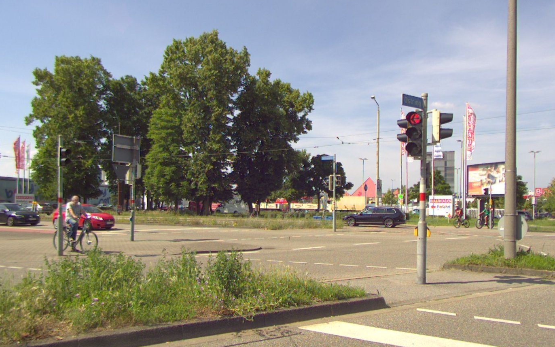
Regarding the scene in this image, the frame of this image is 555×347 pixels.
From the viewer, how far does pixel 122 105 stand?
59.0m

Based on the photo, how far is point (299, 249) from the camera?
1315 cm

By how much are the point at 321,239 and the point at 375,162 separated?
883 inches

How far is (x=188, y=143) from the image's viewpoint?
48.0 metres

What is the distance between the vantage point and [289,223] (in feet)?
83.5

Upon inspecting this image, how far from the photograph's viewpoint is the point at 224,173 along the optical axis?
53.7m

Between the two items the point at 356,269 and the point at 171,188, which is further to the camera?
the point at 171,188

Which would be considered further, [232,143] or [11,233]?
[232,143]

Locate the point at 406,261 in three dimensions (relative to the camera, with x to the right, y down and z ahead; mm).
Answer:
(3285, 2161, 10208)

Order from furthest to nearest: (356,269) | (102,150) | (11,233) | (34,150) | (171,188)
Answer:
(34,150)
(102,150)
(171,188)
(11,233)
(356,269)

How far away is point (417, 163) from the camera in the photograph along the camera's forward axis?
7.65m

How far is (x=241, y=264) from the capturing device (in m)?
9.50

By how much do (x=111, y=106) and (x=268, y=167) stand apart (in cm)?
2478

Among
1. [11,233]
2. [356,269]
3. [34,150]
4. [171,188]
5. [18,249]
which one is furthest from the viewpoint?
[34,150]

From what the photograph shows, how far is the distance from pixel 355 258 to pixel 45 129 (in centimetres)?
6558

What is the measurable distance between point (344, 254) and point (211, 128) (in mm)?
36602

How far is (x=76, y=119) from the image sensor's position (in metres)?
56.0

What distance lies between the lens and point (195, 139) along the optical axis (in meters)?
48.2

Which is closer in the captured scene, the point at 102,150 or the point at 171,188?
the point at 171,188

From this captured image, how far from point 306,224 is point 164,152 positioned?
28057 mm

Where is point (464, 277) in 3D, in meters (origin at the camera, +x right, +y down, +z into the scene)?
(3.64, 1.95, 7.83)

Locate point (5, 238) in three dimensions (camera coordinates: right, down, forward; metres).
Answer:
(-10.88, 2.47, 15.36)

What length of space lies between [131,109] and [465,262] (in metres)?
58.7
